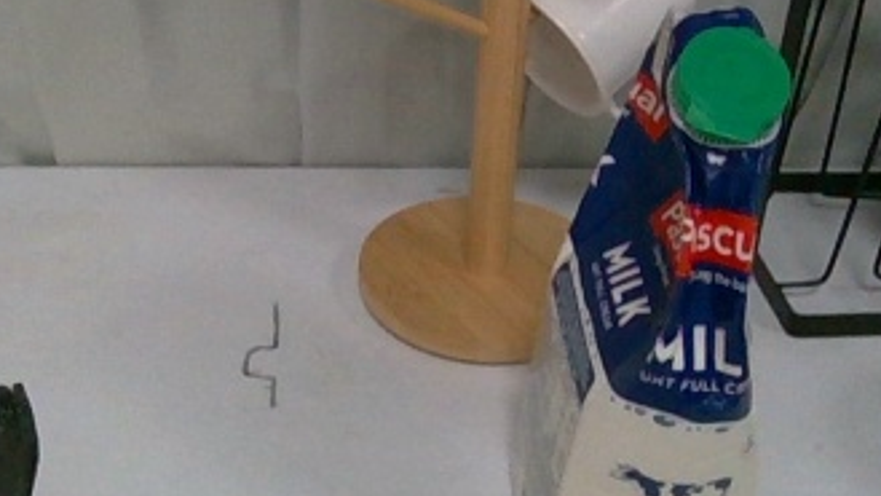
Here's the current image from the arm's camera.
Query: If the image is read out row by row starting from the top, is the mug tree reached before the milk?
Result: Yes.
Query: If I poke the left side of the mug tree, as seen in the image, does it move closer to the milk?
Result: Yes.
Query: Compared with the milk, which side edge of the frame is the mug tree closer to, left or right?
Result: Left.
